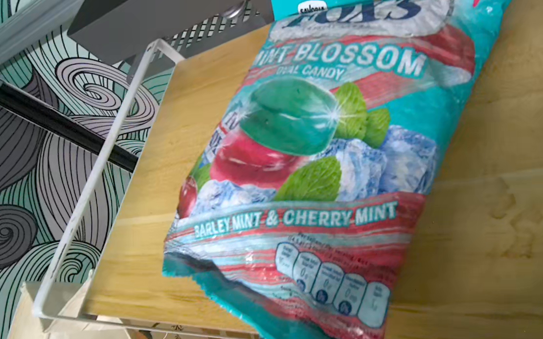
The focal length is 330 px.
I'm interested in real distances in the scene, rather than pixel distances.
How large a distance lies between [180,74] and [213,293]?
8.64 inches

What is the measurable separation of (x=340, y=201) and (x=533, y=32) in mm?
108

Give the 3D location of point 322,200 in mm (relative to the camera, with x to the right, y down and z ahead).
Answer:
(19, 10, 114)

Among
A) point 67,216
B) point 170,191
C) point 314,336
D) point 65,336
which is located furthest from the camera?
point 67,216

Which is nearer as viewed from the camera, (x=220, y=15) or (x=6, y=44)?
(x=220, y=15)

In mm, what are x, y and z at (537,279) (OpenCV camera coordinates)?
(82, 32, 86)

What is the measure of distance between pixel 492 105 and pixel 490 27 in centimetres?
2.8

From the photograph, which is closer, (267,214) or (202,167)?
(267,214)

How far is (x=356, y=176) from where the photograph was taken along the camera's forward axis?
0.365ft

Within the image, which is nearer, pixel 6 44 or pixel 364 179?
pixel 364 179

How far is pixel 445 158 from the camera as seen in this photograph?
0.123 metres

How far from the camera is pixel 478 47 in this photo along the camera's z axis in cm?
11.5

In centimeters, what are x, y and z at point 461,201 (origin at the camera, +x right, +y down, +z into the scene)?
(7.1, 1.1, 11.2)

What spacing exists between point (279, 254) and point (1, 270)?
0.796 metres

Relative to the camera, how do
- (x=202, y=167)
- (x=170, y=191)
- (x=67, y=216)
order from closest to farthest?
(x=202, y=167), (x=170, y=191), (x=67, y=216)

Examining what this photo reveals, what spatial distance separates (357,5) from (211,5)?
0.467 ft

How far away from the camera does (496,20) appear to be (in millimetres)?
118

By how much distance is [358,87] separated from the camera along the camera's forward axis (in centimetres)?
12.4

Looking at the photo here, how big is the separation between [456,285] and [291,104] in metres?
0.090

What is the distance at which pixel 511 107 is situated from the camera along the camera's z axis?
0.114 metres

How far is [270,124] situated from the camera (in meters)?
0.140

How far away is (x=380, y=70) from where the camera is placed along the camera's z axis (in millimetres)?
121

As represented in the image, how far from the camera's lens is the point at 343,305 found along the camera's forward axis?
99 mm
